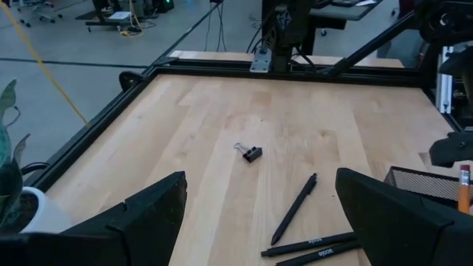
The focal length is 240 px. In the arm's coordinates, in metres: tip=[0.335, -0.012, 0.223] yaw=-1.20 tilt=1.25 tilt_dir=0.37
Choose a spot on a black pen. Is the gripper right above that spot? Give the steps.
Black pen: pixel (311, 183)
Going straight down, the gripper lands: below the image
Error right in the image ≈ 0.103 m
Error up in the image ≈ 0.176 m
Image right, in the arm's axes = (cos(yaw), sin(yaw)) = (cos(-1.20), sin(-1.20)) = (0.362, -0.932)
Image up, in the arm's axes = (-sin(yaw), cos(yaw)) = (0.932, 0.362)
Move = error right · image right + error up · image up = 0.103 · (0.362, -0.932) + 0.176 · (0.932, 0.362) = (0.201, -0.032) m
Target = tip + move = (0.335, -0.012) + (0.201, -0.032) = (0.536, -0.044) m
Distance to move = √(0.201² + (-0.032)²) = 0.204 m
Lined up (within 0.02 m)? 0.204 ≥ 0.02, so no
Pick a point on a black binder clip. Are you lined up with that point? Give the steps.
Black binder clip: pixel (252, 154)
Going straight down, the gripper lands: below the image
Error right in the image ≈ 0.011 m
Error up in the image ≈ 0.241 m
Image right, in the arm's axes = (cos(yaw), sin(yaw)) = (cos(-1.20), sin(-1.20)) = (0.362, -0.932)
Image up, in the arm's axes = (-sin(yaw), cos(yaw)) = (0.932, 0.362)
Move = error right · image right + error up · image up = 0.011 · (0.362, -0.932) + 0.241 · (0.932, 0.362) = (0.229, 0.077) m
Target = tip + move = (0.335, -0.012) + (0.229, 0.077) = (0.564, 0.065) m
Distance to move = √(0.229² + 0.077²) = 0.242 m
Lined up (within 0.02 m)? 0.242 ≥ 0.02, so no
